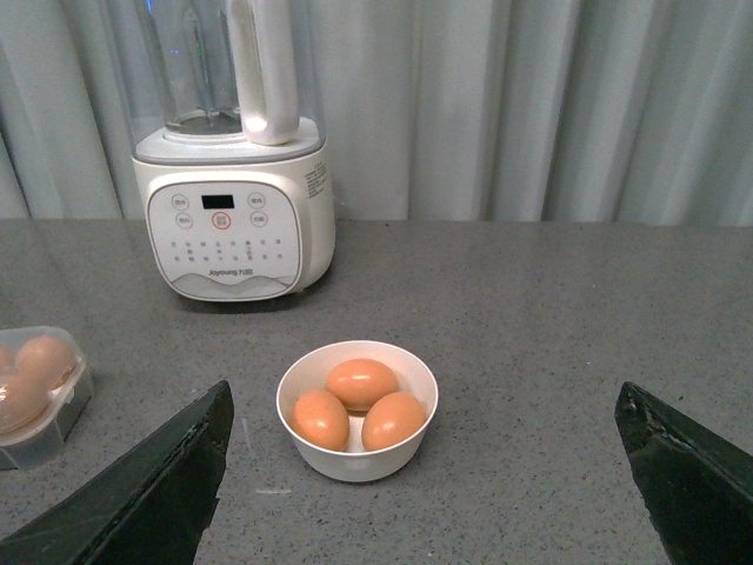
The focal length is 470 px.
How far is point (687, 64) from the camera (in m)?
0.656
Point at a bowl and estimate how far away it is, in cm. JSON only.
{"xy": [351, 465], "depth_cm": 31.5}
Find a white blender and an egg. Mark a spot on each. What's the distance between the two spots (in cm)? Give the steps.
White blender: pixel (220, 85), depth ≈ 49.7 cm
Egg: pixel (395, 417), depth ≈ 33.2 cm
Gap across the image ≈ 35.7 cm
Depth gap = 49.7 − 33.2 = 16.5 cm
Total distance = √(gap across the image² + depth gap²) = √(35.7² + 16.5²) = 39.3 cm
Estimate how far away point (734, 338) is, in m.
0.478
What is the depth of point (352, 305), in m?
0.536
